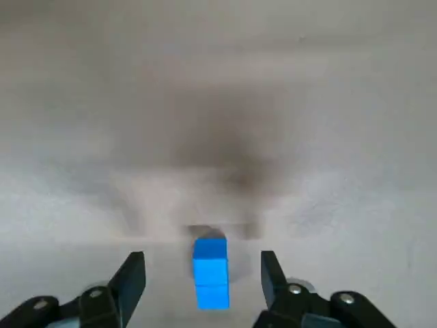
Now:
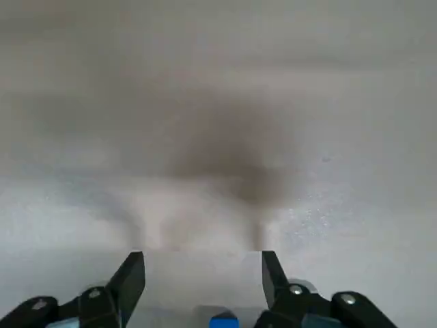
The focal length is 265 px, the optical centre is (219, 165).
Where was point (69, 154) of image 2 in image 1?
[26, 59]
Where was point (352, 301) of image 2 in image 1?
on the gripper
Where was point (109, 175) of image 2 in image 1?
[72, 81]
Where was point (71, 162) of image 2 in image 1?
[29, 69]
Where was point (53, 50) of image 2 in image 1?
out of view
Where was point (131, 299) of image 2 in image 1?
on the gripper
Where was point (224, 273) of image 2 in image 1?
[207, 186]
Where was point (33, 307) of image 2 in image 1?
on the gripper
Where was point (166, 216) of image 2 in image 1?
[138, 124]
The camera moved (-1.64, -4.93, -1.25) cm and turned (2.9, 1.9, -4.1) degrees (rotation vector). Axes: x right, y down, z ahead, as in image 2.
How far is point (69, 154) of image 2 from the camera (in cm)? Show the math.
Same point in image 1: (26, 59)
Lens distortion: small
With the camera's turn undone = (26, 59) rotated by (-2.9, -1.9, 4.1) degrees = (24, 58)
Parallax in y = 58 - 154 = -96 px
Pixels from centre = 58 - 165 = -107 px
Depth = (focal length × move down - pixels from centre × move ahead) / parallax = (265 × (-4.93) - (-107) × (-1.25)) / (-96) = (-1306.45 - 133.75) / (-96) = -1440.2 / (-96) = 15.0 cm
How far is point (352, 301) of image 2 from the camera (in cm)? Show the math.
Same point in image 1: it moves with the camera, so can't triangulate
Estimated depth ≈ 9.3 cm
